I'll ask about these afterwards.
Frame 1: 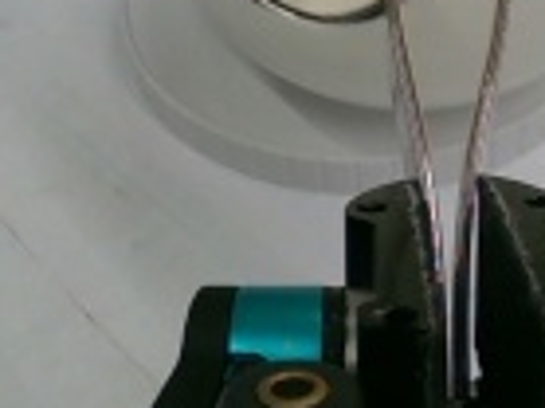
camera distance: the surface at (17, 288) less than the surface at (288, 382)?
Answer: No.
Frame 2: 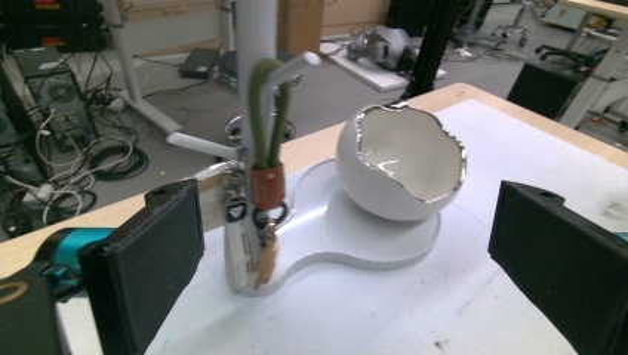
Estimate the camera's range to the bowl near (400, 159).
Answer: Looks like 39.1 centimeters.
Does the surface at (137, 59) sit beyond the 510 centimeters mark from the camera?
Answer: No.
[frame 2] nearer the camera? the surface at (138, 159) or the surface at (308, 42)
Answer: Looks like the surface at (138, 159).
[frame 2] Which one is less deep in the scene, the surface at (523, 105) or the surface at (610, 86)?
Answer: The surface at (610, 86) is closer to the camera.
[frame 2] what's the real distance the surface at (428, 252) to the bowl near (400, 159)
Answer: Close to 11.6 centimeters.
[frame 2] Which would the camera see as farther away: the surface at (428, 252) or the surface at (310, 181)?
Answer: The surface at (310, 181) is farther.
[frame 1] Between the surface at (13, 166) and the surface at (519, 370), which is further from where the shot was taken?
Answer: The surface at (13, 166) is further.
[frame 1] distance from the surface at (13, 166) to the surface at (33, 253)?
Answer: 3.5 centimeters
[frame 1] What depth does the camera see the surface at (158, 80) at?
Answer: Estimated at 26.9 centimeters.
